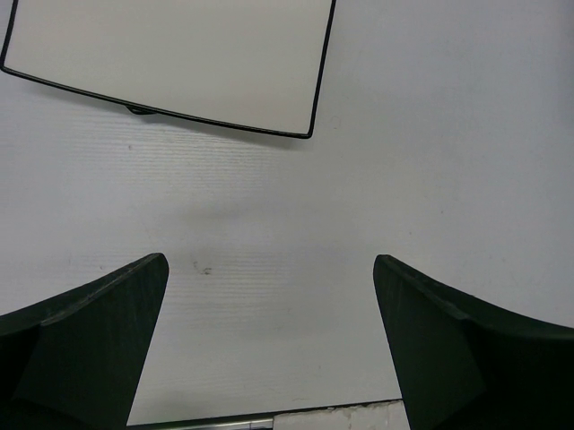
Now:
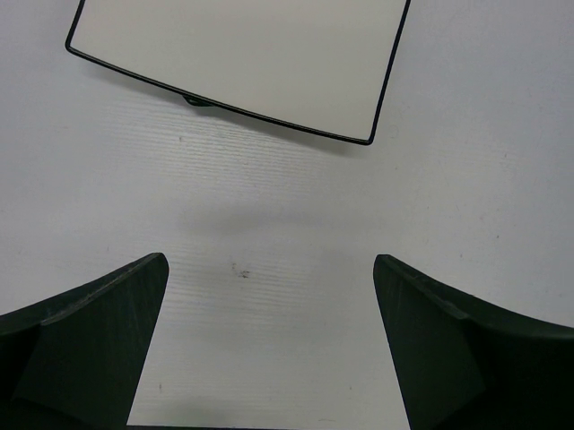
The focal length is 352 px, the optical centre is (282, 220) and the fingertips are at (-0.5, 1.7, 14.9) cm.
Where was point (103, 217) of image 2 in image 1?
[63, 229]
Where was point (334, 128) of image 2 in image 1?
[275, 125]
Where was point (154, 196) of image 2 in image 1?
[111, 205]
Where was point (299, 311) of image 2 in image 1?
[262, 301]
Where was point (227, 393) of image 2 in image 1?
[202, 385]
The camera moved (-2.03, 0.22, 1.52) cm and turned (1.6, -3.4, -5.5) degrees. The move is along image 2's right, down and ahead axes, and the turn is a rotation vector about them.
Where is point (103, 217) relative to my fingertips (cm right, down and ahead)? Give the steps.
In image 1: (63, 229)
Lens distortion: small, but the shift is too small to rely on once the turn is undone
Depth by eye ~ 27.0 cm
Right of the camera ~ -13.9 cm
Down from the camera ~ -0.3 cm
From the fingertips = (right, down, depth) - fingertips = (-13.9, -0.3, 27.0) - (-0.5, 1.7, 14.9) = (-13.4, -2.0, 12.1) cm
Would closing now pinch that exact spot? no
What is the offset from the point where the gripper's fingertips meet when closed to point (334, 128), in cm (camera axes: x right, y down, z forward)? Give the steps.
In image 1: (275, 125)
Lens distortion: small
Corrected for the turn = (275, 125) rotated by (-1.6, 3.4, 5.5) degrees = (304, 136)
Parallax in x = 304 - 334 = -30 px
Pixels from centre = 304 - 282 = 22 px
Depth = (focal length * move right - pixels from centre * move ahead) / parallax = (352 * (-2.03) - 22 * 1.52) / (-30) = (-714.56 - 33.44) / (-30) = -748 / (-30) = 24.9 cm
Right of the camera = (x - centre x) * depth / focal length = (334 - 282) * 24.9 / 352 = 3.7 cm
Down from the camera = (y - centre y) * depth / focal length = (128 - 220) * 24.9 / 352 = -6.5 cm
From the fingertips = (right, down, depth) - fingertips = (3.7, -6.5, 24.9) - (-0.5, 1.7, 14.9) = (4.2, -8.2, 10.0) cm
Would closing now pinch that exact spot? no
